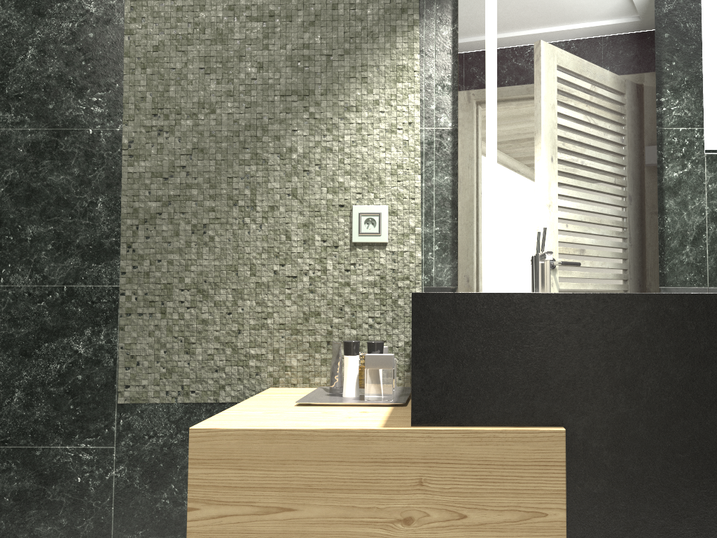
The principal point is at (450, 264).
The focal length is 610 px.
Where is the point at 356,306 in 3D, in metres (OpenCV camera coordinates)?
(-0.32, 0.14, 2.10)

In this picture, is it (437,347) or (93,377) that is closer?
(437,347)

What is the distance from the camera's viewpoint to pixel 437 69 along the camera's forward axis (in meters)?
2.15

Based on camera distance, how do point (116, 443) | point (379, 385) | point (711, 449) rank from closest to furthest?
point (711, 449) < point (116, 443) < point (379, 385)

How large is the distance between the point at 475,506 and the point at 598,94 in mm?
1396

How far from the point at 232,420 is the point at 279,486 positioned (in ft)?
0.71

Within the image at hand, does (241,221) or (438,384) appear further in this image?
(241,221)

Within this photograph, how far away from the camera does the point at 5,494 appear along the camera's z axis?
6.82 ft

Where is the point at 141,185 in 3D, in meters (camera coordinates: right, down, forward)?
(-1.08, -0.28, 2.13)

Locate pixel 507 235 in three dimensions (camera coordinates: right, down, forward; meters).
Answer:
(0.19, -0.10, 2.07)

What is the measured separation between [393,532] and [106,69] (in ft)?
6.05

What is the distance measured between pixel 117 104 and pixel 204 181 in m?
0.42

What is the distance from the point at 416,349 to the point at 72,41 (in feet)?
5.70

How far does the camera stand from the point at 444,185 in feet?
6.98

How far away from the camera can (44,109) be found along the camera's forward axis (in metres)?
2.15

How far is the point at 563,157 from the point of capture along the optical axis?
2083 mm

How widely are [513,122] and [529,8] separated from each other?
40cm

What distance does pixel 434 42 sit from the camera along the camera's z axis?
7.08ft

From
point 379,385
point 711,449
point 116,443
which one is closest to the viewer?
point 711,449

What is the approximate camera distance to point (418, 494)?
1.44 meters

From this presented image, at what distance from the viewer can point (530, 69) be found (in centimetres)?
210

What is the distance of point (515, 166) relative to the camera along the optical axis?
2.08 metres

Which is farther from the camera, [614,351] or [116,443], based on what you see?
[116,443]
